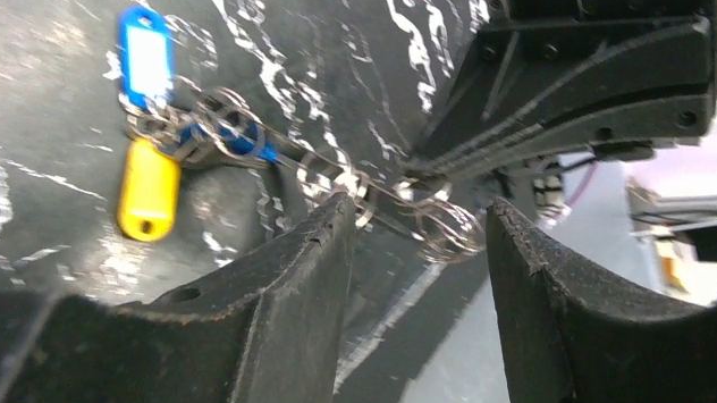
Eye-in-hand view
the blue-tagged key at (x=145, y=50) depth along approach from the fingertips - 10.1cm
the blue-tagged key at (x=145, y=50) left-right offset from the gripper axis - left: 13.1cm
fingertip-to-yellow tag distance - 14.3cm
